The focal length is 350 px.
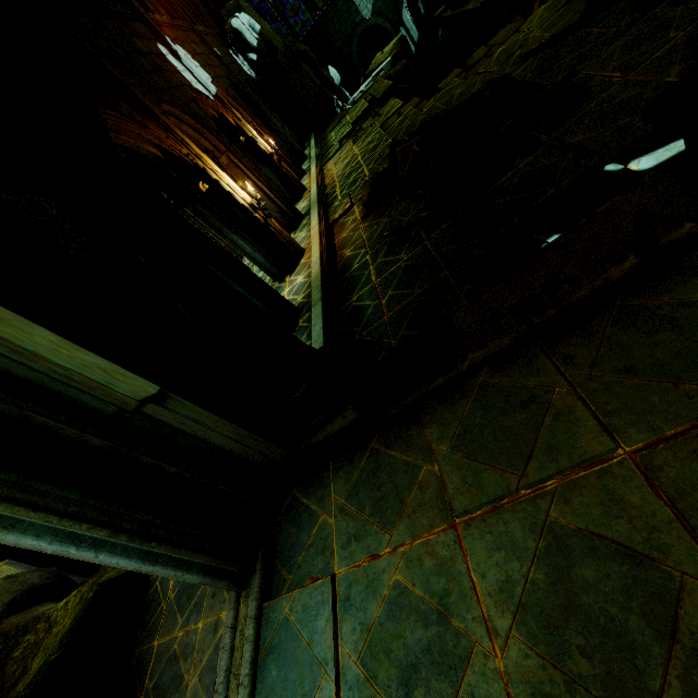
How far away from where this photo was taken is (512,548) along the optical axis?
205cm

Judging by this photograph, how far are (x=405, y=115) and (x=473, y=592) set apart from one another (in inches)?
512

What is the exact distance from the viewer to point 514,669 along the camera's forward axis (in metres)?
1.75

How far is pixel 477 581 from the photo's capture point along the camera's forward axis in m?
2.07

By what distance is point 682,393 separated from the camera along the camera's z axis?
191cm

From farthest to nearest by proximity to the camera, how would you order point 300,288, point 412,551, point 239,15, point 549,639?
point 239,15, point 300,288, point 412,551, point 549,639

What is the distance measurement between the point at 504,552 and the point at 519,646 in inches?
16.7

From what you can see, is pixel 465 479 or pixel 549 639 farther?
pixel 465 479

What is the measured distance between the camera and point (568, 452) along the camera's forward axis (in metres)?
2.09

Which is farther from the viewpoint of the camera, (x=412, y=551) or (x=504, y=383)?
(x=504, y=383)

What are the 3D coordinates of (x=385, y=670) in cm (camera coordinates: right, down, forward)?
(22, 197, 214)

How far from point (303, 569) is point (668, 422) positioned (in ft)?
9.34

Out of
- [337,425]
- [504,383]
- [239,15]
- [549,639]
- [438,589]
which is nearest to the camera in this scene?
[549,639]

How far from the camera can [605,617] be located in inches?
64.5

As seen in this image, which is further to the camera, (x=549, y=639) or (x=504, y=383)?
(x=504, y=383)

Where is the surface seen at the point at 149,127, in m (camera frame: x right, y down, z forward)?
(-4.05, -4.52, 7.10)

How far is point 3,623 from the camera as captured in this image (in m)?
6.90

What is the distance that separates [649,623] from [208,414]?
9.53ft

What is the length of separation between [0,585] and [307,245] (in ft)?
34.2

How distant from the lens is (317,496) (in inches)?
134

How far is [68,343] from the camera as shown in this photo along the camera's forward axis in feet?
7.60

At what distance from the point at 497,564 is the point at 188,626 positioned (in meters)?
4.36

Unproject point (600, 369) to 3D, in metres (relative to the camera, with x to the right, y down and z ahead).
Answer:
(1.63, 0.13, 2.26)
